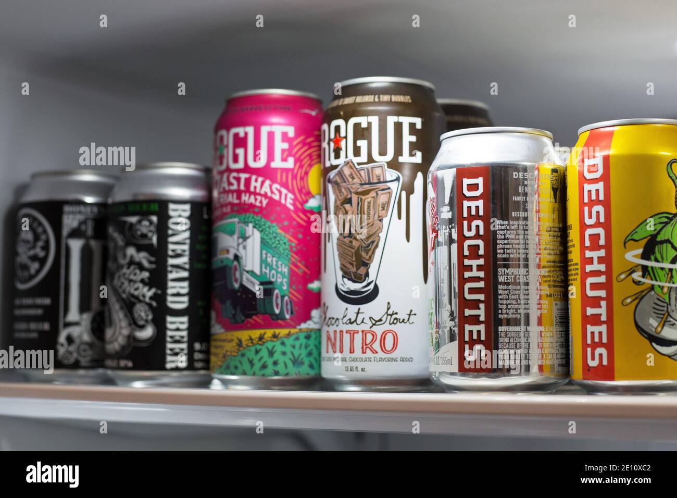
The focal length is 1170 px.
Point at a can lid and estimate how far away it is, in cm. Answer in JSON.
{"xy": [496, 131], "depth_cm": 54.3}
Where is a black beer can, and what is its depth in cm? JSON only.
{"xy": [160, 276], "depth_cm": 65.9}
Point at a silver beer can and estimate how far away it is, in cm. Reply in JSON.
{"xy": [498, 261], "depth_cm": 53.4}
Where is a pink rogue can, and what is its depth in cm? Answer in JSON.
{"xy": [266, 240], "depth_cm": 62.3}
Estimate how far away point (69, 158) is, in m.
0.779
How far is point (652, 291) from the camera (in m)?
0.509
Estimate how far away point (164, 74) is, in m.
0.765
